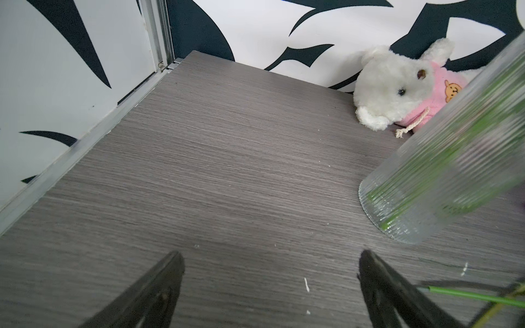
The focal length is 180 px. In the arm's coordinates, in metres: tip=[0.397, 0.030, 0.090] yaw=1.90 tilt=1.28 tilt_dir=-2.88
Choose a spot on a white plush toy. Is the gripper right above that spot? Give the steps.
White plush toy: pixel (405, 88)
Where the gripper would land: (249, 294)
Offset right in the image ≈ 0.232 m
Offset up in the image ≈ 0.260 m
Image right, in the arm's axes = (cos(yaw), sin(yaw)) = (cos(1.90), sin(1.90)) = (-0.323, 0.946)
Image up, in the arm's axes = (-sin(yaw), cos(yaw)) = (-0.946, -0.323)
Move = offset right × image right + offset up × image up = 0.232 × (-0.323, 0.946) + 0.260 × (-0.946, -0.323) = (-0.321, 0.135) m
New position = tip + move = (0.397, 0.030) + (-0.321, 0.135) = (0.076, 0.165) m
Distance to move = √((-0.321)² + 0.135²) = 0.348 m
Lined up (within 0.02 m)? 0.348 ≥ 0.02, so no
